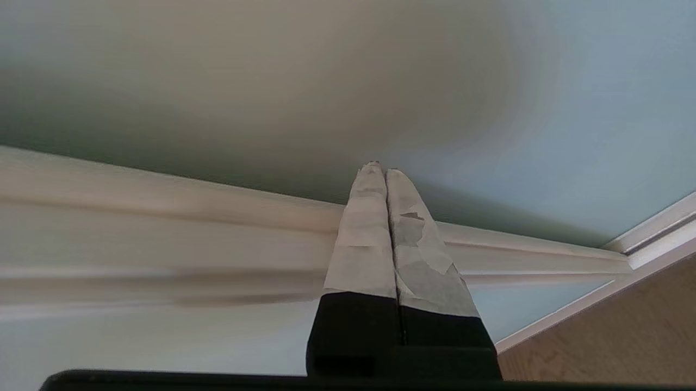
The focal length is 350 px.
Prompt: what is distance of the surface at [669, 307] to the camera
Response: Around 50.5 centimeters

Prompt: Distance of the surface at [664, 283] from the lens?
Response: Around 51.1 centimeters

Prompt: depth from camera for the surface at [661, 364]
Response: Around 50.1 centimeters

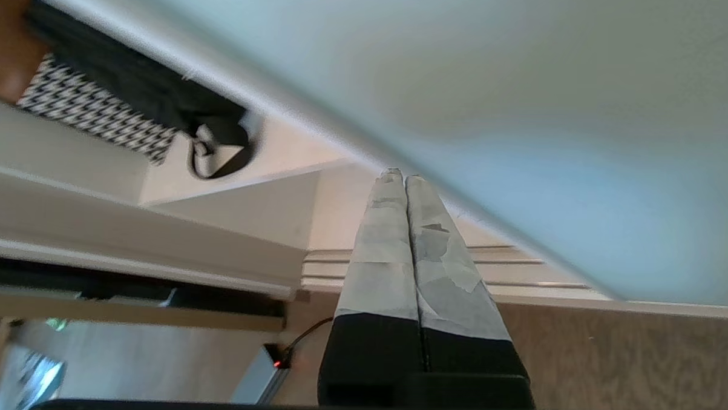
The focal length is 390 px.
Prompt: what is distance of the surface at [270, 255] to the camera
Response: Around 100.6 centimeters

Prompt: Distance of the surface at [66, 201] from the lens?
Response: Around 69.5 centimeters

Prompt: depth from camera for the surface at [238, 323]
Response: Around 104.2 centimeters

